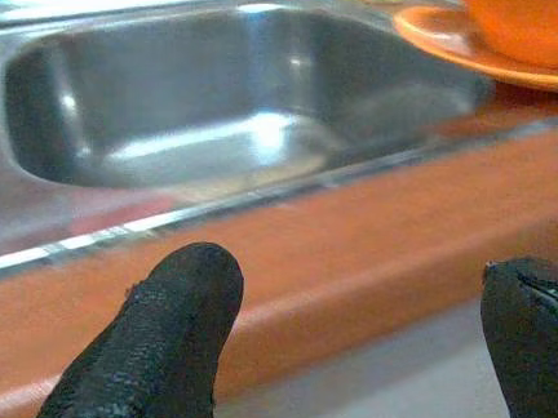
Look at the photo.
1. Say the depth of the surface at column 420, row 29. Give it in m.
I'd estimate 0.401 m.
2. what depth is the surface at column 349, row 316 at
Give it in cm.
It's roughly 19.6 cm from the lens.
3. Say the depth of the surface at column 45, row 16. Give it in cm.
58.9 cm from the camera.
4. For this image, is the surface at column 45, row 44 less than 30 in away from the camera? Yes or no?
yes
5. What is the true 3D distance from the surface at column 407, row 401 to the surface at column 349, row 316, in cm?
11.9 cm
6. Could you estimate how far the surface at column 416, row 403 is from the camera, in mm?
It's about 289 mm away.
